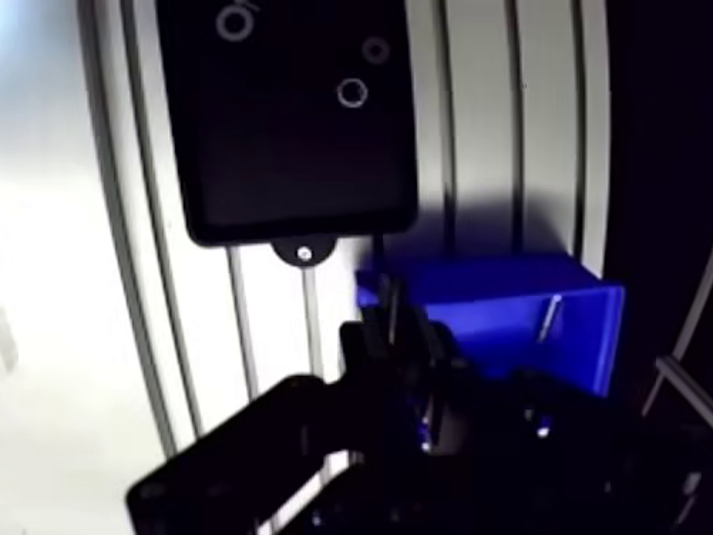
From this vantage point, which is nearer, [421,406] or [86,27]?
[421,406]

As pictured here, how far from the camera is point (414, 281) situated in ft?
1.128

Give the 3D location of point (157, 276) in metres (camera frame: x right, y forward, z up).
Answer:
(-0.140, 0.369, -0.006)

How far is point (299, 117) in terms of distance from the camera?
334 millimetres

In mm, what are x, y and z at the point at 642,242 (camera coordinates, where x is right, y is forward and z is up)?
(788, 1350, 69)

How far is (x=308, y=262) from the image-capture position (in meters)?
0.363

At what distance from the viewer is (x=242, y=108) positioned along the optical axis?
1.078 ft

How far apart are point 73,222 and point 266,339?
16.2 centimetres

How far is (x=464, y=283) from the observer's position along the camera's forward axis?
0.336 metres

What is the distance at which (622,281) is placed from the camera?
54.55 inches

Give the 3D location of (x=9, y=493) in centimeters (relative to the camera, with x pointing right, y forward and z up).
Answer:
(-33.4, 42.1, -22.4)

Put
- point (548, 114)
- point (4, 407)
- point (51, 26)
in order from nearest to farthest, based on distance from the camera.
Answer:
point (51, 26)
point (548, 114)
point (4, 407)

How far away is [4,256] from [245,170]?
0.195 meters

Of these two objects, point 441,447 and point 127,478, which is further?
point 127,478

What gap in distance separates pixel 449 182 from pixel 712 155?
52.67 inches

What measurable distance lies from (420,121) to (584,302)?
0.167 m

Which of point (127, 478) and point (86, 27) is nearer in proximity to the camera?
point (86, 27)

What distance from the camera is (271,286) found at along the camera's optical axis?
0.377 metres

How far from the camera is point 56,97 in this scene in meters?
0.308

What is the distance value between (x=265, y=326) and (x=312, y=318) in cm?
3.5

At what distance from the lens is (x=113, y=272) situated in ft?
1.161

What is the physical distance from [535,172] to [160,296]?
28.0 centimetres

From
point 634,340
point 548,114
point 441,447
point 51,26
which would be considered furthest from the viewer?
point 634,340
